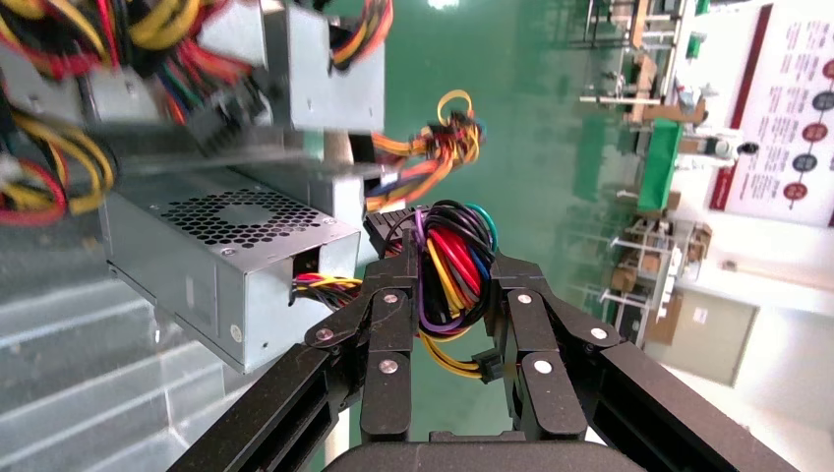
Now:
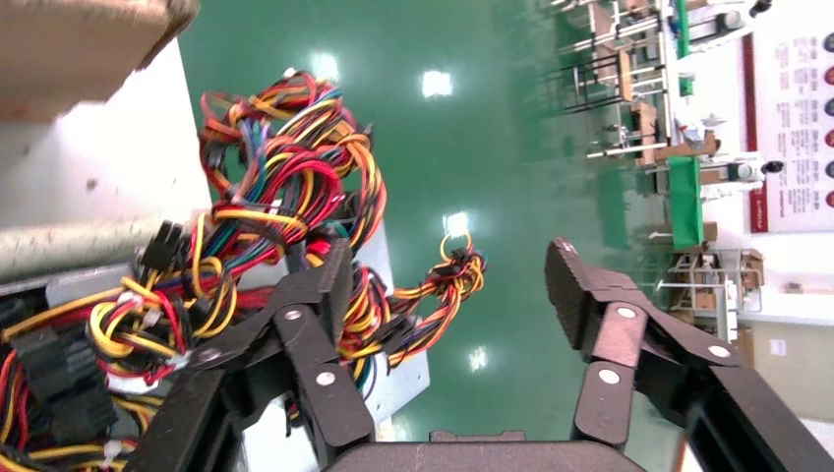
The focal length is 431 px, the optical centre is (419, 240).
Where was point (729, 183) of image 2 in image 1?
[704, 156]
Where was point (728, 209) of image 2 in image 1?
[695, 182]
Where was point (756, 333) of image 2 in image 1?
[686, 301]
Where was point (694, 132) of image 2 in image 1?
[689, 95]
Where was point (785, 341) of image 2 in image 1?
[707, 311]
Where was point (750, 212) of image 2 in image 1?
[714, 189]
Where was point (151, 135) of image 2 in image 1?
out of view
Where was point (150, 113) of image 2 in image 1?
out of view
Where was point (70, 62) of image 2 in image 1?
out of view
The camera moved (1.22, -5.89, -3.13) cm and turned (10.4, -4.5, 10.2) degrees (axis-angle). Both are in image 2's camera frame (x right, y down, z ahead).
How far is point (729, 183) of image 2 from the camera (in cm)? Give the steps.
In image 1: (704, 156)
Lens distortion: small
With the camera's turn undone = (704, 156) rotated by (-10.4, 4.5, -10.2) degrees = (732, 179)
Shift in y = 179 - 183 = -4 px, too small to triangulate
Depth by eye ≈ 754.5 cm
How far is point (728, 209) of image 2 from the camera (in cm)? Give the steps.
In image 1: (695, 182)
Lens distortion: small
With the camera's turn undone = (695, 182) rotated by (-10.4, 4.5, -10.2) degrees = (731, 207)
Shift in x = 731 - 728 = 3 px, too small to triangulate
Depth by eye ≈ 798.1 cm
